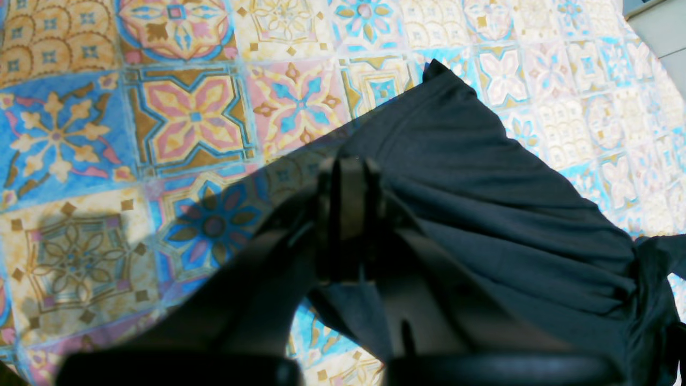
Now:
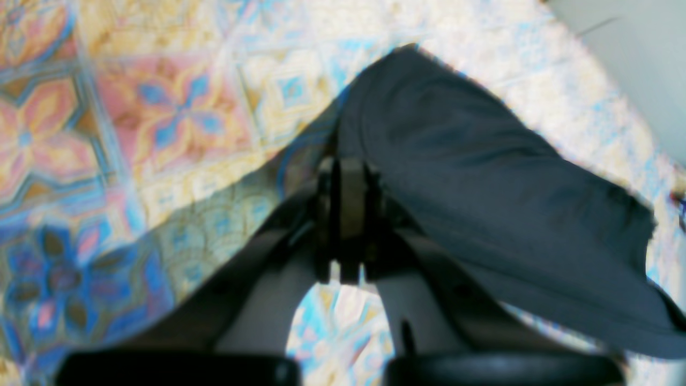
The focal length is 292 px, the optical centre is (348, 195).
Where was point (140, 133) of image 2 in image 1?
[271, 120]
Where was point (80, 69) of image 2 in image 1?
[235, 69]
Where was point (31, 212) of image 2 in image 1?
[197, 171]
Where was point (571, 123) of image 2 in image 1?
[657, 141]
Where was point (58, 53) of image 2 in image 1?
[221, 55]
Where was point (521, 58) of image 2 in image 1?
[606, 72]
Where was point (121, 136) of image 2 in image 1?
[258, 121]
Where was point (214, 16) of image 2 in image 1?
[328, 30]
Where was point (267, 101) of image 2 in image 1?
[363, 100]
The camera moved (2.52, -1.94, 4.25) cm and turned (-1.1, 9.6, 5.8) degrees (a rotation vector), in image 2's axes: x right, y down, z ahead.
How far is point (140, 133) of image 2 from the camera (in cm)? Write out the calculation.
Match in image 1: (271, 120)
Lens distortion: small
With the camera's turn undone = (271, 120) rotated by (1.1, -9.6, -5.8) degrees = (207, 120)
Disparity in x = 207 - 140 = 67 px
Pixels from centre = 207 - 348 = -141 px
Depth = (focal length × move right - pixels from centre × move ahead) / disparity = (292 × 2.52 - (-141) × 4.25) / 67 = (735.84 - (-599.25)) / 67 = 1335.09 / 67 = 19.9 cm
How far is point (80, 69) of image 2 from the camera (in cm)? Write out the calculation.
Match in image 1: (235, 69)
Lens distortion: small
With the camera's turn undone = (235, 69) rotated by (1.1, -9.6, -5.8) degrees = (159, 67)
Disparity in x = 159 - 80 = 79 px
Pixels from centre = 159 - 348 = -189 px
Depth = (focal length × move right - pixels from centre × move ahead) / disparity = (292 × 2.52 - (-189) × 4.25) / 79 = (735.84 - (-803.25)) / 79 = 1539.09 / 79 = 19.5 cm
